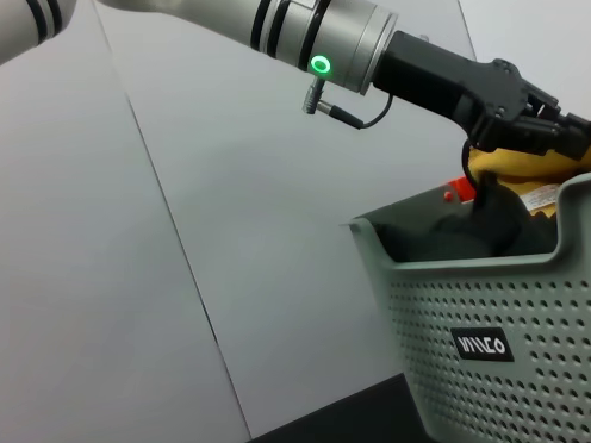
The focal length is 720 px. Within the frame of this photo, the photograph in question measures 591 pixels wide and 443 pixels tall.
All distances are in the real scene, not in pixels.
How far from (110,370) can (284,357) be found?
179mm

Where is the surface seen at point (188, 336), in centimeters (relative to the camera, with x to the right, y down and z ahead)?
(-11.0, 11.9, 75.3)

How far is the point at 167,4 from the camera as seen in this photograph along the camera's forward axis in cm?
49.3

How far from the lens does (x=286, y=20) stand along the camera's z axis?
0.474 m

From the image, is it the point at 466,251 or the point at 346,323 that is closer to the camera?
the point at 466,251

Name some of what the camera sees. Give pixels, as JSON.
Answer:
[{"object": "towel", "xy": [541, 170]}]

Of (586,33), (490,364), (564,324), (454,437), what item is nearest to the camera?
(564,324)

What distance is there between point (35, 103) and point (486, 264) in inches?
19.47

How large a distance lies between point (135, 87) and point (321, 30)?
329 mm

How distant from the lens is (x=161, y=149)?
0.756 meters

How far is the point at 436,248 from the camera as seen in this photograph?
20.38 inches

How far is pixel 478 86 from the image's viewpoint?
473 millimetres

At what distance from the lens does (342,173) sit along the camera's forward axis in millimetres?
809

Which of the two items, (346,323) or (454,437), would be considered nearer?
(454,437)

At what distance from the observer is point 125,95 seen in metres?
0.747

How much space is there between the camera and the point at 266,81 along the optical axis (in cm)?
79.0

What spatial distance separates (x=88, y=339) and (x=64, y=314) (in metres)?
0.034

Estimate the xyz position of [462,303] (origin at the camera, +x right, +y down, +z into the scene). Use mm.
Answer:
(108, 53, 461)
